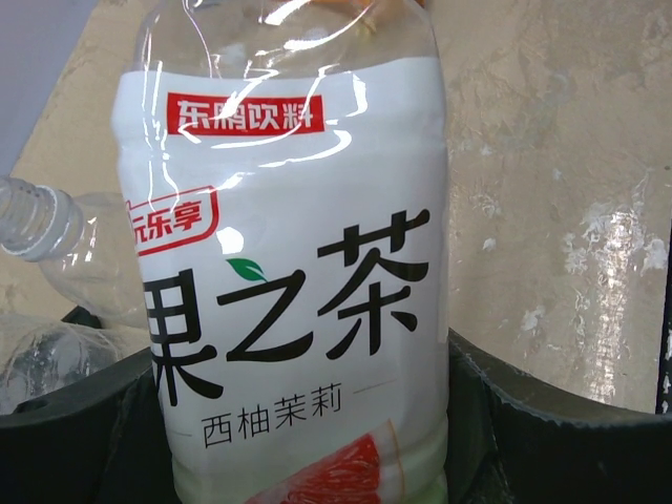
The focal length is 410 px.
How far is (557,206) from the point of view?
0.938ft

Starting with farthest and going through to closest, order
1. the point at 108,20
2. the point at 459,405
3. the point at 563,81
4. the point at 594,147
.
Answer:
1. the point at 108,20
2. the point at 563,81
3. the point at 594,147
4. the point at 459,405

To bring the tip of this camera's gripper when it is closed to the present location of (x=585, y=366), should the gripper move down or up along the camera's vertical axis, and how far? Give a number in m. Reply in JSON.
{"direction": "down", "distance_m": 0.045}

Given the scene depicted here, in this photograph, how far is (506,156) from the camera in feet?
1.014

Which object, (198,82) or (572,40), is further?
(572,40)

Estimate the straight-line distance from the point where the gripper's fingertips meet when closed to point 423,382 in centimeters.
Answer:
6.7

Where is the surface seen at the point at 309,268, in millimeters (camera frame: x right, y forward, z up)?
(-6, 74, -2)

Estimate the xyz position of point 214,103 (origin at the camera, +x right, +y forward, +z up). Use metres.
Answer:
(-0.022, 0.069, 0.026)

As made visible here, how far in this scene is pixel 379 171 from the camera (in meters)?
0.072

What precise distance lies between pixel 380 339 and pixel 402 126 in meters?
0.040

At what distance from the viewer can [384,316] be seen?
7.8 cm

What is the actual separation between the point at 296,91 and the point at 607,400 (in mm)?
264

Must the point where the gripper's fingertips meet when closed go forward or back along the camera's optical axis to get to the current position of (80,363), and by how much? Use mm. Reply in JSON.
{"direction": "forward", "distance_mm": 75}

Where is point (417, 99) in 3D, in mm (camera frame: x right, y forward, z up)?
(13, 71, 27)

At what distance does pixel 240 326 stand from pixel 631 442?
60mm

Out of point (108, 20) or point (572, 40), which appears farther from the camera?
point (108, 20)

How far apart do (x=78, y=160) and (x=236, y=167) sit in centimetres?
52.0

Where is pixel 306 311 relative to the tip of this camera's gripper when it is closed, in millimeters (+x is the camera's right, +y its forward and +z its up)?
(1, -72, 14)

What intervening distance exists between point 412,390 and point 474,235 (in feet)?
0.766

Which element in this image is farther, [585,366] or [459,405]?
[585,366]

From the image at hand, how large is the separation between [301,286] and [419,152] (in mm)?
32

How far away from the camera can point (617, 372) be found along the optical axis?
0.801 ft

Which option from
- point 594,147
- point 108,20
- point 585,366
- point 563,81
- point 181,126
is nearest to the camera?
point 181,126

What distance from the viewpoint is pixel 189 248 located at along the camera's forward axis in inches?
2.84

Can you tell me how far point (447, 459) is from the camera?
10.7 centimetres

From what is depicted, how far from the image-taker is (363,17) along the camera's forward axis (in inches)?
2.92

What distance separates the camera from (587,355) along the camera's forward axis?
9.92 inches
